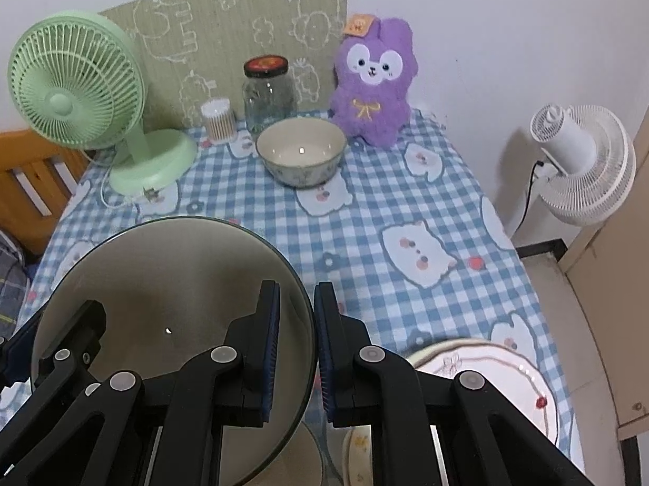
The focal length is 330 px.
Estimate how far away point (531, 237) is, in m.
1.04
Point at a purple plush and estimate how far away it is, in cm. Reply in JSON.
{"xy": [374, 66], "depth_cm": 46.0}
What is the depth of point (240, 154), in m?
0.54
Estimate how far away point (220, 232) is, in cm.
13.7
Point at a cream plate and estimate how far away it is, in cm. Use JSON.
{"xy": [520, 382], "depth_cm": 21.1}
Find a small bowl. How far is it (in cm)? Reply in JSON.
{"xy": [301, 151], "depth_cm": 48.1}
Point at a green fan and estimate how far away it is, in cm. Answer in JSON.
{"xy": [78, 87], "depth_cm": 30.2}
